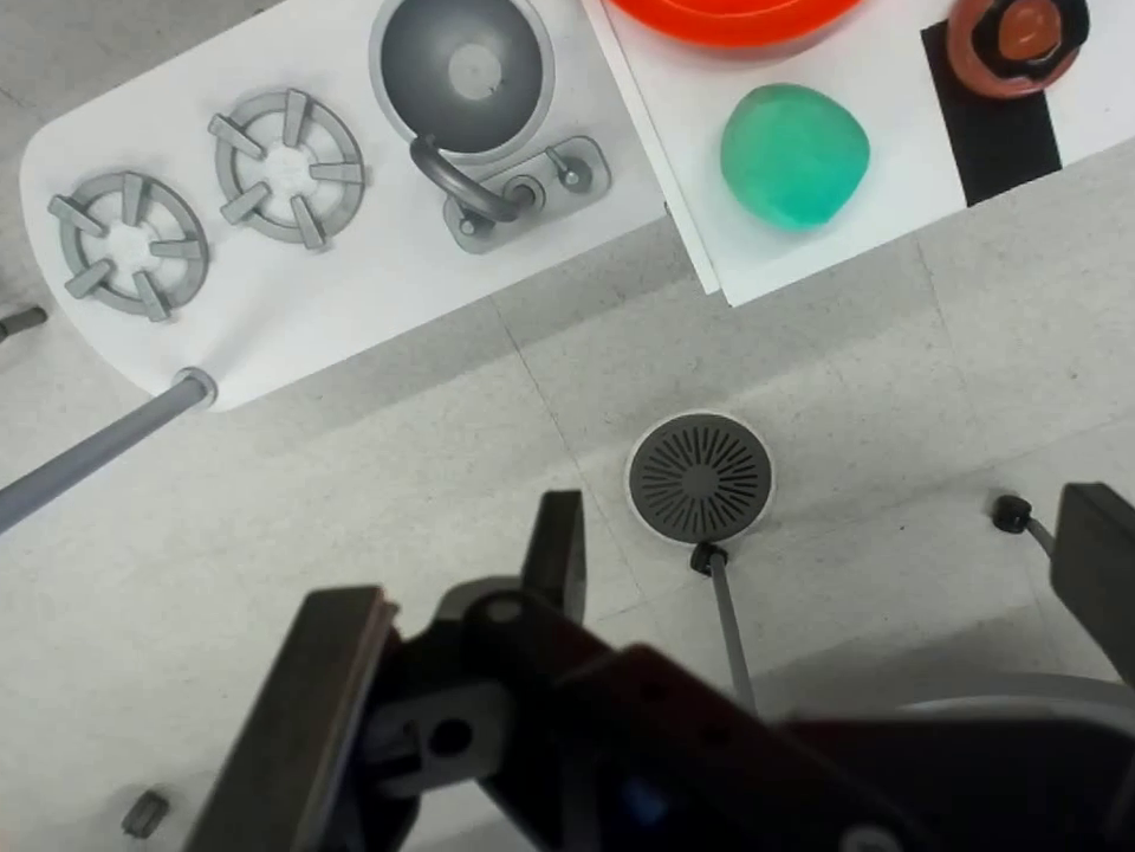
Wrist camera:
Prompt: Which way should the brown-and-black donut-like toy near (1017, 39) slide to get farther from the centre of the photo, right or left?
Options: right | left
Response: right

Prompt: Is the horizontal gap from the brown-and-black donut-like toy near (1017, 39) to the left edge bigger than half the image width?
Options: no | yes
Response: yes

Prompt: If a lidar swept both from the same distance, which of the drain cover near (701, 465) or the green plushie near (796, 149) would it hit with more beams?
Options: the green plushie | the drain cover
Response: the drain cover

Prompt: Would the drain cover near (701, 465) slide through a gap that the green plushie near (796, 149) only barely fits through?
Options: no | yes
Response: no

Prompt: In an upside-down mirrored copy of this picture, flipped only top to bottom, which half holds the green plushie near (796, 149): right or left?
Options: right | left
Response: right

